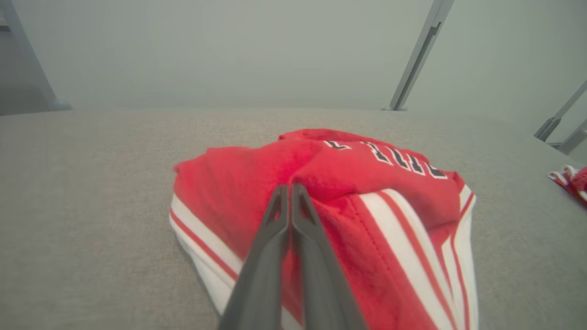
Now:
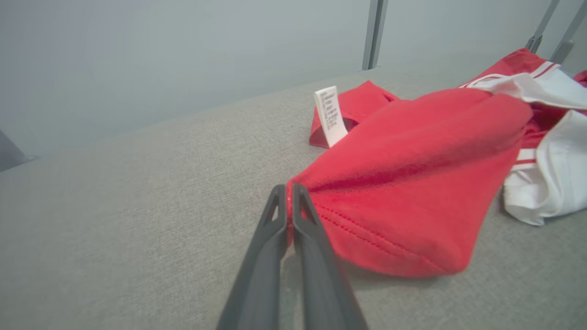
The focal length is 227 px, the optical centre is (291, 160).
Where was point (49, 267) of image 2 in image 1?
[98, 216]
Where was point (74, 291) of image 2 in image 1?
[121, 243]
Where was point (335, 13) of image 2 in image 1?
[379, 47]
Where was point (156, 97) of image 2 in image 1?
[196, 79]
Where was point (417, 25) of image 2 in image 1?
[451, 76]
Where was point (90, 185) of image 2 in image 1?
[140, 151]
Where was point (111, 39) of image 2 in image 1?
[173, 17]
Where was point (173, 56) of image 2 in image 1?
[223, 47]
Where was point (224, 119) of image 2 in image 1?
[265, 122]
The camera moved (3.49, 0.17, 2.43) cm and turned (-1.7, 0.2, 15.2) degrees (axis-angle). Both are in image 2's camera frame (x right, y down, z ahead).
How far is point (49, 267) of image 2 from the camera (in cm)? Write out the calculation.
In image 1: (98, 216)
Lens distortion: too large to triangulate
Depth ≈ 14.7 cm
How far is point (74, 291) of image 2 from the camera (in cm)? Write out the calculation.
In image 1: (121, 243)
Lens distortion: too large to triangulate
Depth ≈ 13.4 cm
